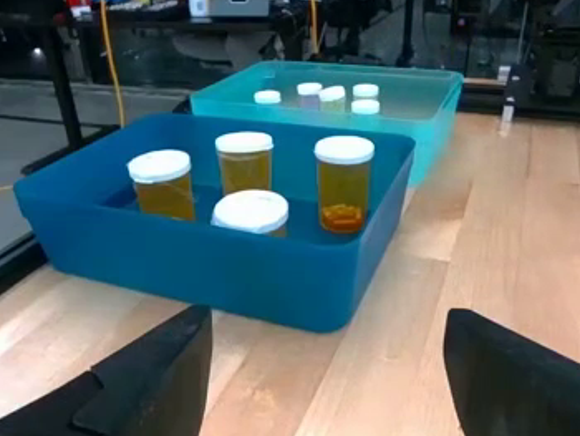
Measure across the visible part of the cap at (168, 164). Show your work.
Real size ≈ 4.3 cm
Edge pixels: (130, 171), (189, 161)
Size in pixels = √((189 - 130)² + (171 - 161)²) = 60 px
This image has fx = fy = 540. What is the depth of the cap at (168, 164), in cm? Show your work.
Distance = focal length × real size / size in pixels = 540 × 4.3 / 60 = 38.7 cm
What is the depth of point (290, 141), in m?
0.468
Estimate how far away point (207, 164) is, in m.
0.511
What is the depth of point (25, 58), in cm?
390.4
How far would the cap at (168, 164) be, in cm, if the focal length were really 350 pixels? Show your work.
Distance = focal length × real size / size in pixels = 350 × 4.3 / 60 = 25.1 cm
